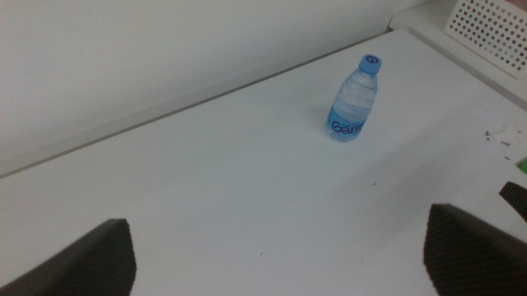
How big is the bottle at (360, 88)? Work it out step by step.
Actual size ≈ 15.9 cm
Opposite edges: (335, 139), (376, 57)
Size in the image = √((376 − 335)² + (139 − 57)²) = 92 px
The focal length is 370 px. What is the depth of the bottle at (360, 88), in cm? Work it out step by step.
Depth = focal length × actual size ÷ size in the image = 370 × 15.9 ÷ 92 = 63.9 cm
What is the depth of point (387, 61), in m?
0.85
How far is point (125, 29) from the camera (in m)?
0.56
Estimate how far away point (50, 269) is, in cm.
8.6
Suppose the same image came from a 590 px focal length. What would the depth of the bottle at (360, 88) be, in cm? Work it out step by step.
Depth = focal length × actual size ÷ size in the image = 590 × 15.9 ÷ 92 = 102.0 cm
